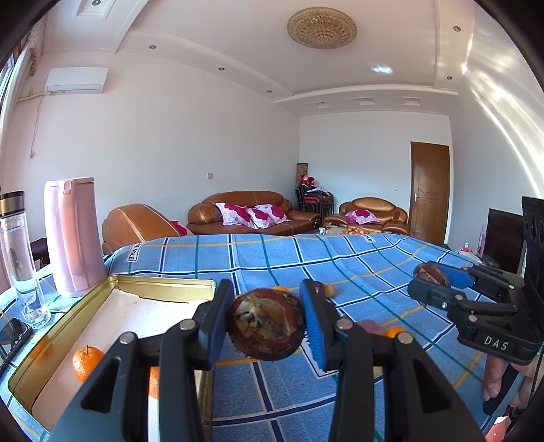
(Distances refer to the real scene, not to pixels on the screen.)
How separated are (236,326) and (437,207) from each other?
182.51 inches

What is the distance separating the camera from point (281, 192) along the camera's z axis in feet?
14.136

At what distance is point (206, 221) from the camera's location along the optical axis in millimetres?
2556

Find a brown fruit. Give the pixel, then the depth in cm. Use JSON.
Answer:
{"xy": [266, 323], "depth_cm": 9.2}

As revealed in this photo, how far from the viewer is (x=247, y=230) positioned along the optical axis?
2.445 metres

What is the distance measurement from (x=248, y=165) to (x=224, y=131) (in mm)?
752

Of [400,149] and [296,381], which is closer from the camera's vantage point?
[296,381]

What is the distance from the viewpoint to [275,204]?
11.925ft

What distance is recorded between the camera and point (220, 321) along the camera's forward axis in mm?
86

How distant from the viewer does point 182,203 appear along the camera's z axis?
2651mm

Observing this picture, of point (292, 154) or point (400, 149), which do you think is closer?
point (400, 149)

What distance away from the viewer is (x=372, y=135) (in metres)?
3.628

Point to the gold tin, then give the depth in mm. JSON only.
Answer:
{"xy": [163, 289], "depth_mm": 299}

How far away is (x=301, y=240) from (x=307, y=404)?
39.4 centimetres

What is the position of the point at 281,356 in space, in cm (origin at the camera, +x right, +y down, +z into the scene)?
(0.8, 6.1, 8.9)

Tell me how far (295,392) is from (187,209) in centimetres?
283.9

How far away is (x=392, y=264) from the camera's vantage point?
1.501ft

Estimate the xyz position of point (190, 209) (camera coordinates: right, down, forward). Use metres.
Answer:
(-1.043, -0.318, 2.741)
